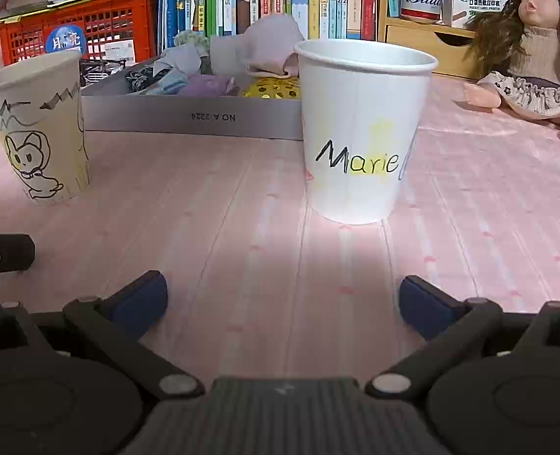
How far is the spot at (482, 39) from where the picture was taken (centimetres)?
Somewhere near 41.5 cm.

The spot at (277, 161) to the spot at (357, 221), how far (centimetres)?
Around 8.4 cm.

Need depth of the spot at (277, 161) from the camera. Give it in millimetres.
Close to 256 mm.

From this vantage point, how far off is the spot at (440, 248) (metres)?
It's about 0.183 m away.

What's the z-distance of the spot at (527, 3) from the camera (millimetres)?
Looks like 327 mm.

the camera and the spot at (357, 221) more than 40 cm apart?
No

